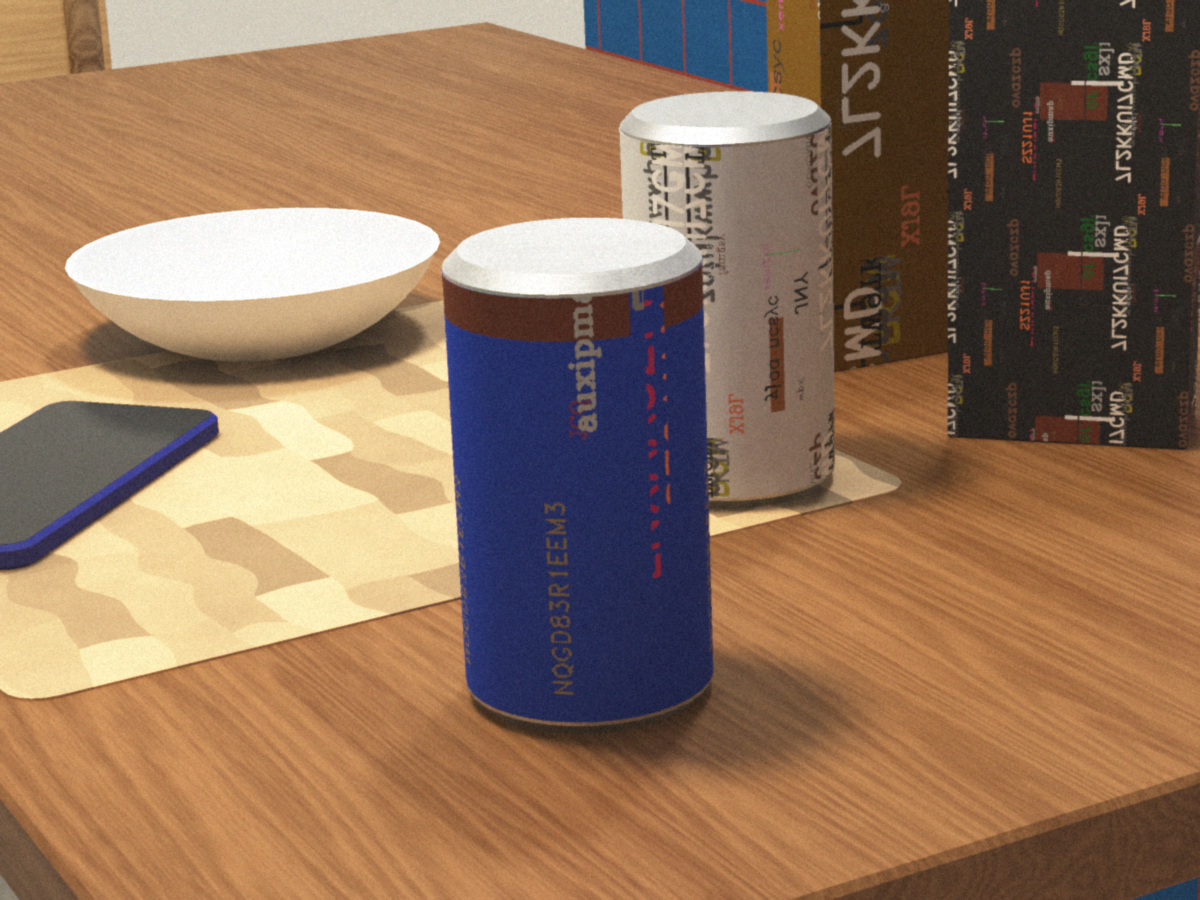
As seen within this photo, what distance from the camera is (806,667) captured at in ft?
2.32

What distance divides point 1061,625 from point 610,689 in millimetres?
142

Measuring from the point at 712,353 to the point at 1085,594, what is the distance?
0.456 ft

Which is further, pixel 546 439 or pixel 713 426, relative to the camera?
pixel 713 426

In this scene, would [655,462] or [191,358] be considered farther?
[191,358]

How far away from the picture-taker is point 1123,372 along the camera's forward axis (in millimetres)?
862

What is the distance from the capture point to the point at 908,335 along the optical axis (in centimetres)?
97.2

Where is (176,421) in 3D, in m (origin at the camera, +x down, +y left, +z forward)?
(-0.010, 0.147, 0.908)

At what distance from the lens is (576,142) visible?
1375 millimetres

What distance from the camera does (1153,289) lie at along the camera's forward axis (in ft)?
2.79

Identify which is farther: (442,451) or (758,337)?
(442,451)

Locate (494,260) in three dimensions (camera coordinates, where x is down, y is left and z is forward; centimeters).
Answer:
(-4.7, 2.6, 64.7)

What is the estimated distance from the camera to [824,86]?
928 millimetres

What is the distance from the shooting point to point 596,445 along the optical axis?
642 mm

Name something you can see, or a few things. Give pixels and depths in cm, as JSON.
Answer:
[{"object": "phone", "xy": [84, 467], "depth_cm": 86.4}, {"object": "can", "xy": [580, 471], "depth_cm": 64.4}]

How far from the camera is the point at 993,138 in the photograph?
84.9cm

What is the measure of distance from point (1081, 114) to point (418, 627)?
277 millimetres

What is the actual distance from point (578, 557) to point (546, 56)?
3.324 feet
